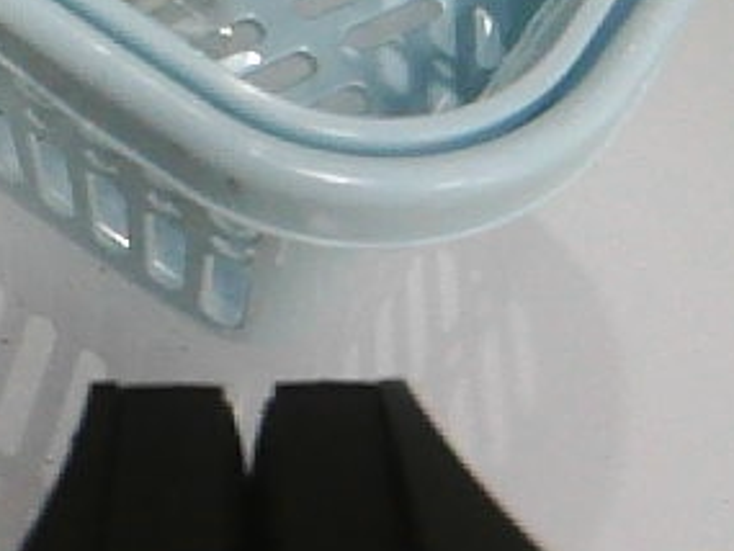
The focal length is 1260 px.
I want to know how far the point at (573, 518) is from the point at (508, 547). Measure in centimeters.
about 31.4 centimeters

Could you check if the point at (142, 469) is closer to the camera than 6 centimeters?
no

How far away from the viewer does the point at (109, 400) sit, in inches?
about 4.4 inches

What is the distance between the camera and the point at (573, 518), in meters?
about 0.394 meters

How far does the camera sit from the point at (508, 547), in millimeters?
about 89 millimeters

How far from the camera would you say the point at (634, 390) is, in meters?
about 0.413 meters

